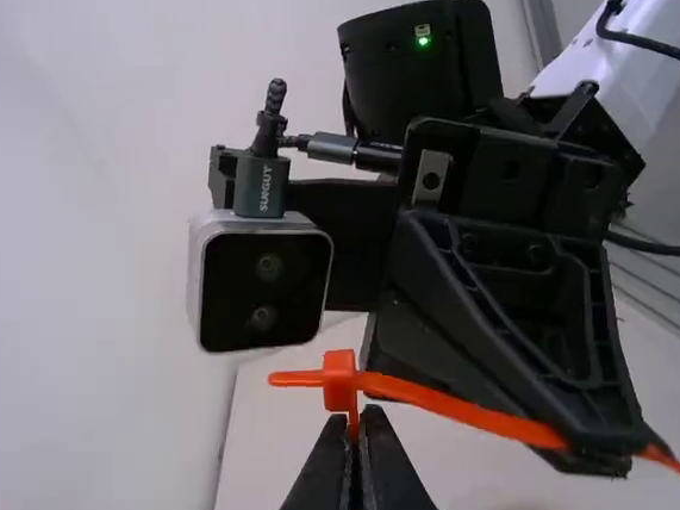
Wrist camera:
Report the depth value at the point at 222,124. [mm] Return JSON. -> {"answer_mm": 833}
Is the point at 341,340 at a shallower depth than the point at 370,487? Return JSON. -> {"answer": false}
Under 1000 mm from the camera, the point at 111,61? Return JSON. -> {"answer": true}
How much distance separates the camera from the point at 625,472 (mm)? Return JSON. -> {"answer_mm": 86}
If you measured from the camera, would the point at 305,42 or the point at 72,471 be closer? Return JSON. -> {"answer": "point at 72,471"}
